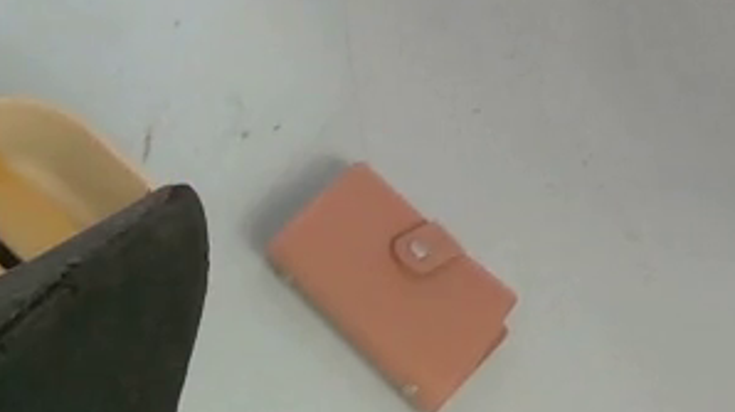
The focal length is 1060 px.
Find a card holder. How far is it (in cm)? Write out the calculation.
Location: (371, 260)
Endpoints: (313, 199), (477, 363)
Size in the image = sqrt((477 - 313)**2 + (363 - 199)**2) = 232 px
Real size ~ 10.4 cm
Depth = focal length * real size / size in the image = 1060 * 10.4 / 232 = 47.5 cm
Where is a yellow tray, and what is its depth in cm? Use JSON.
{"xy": [30, 129], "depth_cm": 41.2}
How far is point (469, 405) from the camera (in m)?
0.486
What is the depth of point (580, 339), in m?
0.546
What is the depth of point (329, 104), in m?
0.551
